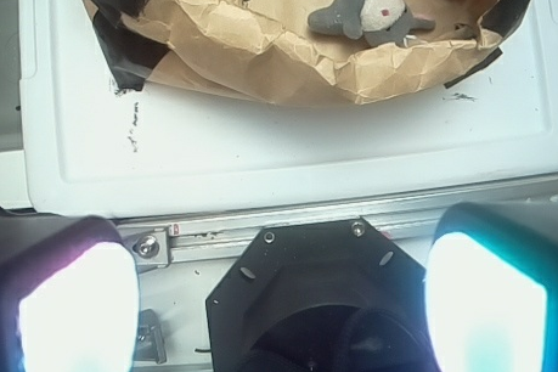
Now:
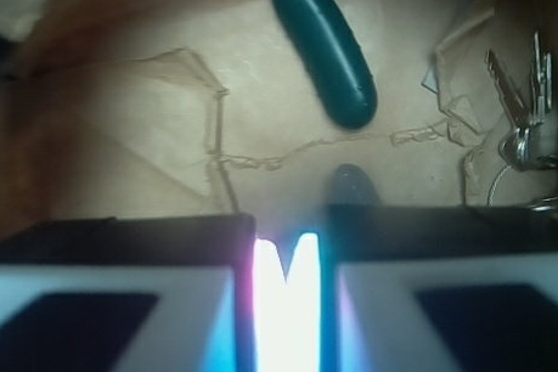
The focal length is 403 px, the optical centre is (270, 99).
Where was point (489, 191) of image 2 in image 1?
out of view
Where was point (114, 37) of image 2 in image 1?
out of view
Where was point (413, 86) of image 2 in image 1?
out of view
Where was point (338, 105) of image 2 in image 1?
out of view
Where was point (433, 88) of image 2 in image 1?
out of view
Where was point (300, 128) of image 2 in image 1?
out of view
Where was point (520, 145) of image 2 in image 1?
out of view
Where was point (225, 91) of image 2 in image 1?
out of view
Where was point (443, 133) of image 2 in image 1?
out of view
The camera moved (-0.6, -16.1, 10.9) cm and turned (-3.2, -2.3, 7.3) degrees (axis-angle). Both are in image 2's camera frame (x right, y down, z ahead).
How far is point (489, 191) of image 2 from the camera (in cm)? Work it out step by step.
In image 1: out of view, so can't triangulate
Depth ≈ 18.8 cm
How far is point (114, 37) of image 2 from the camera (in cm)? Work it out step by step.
In image 1: out of view, so can't triangulate
Depth ≈ 18.6 cm
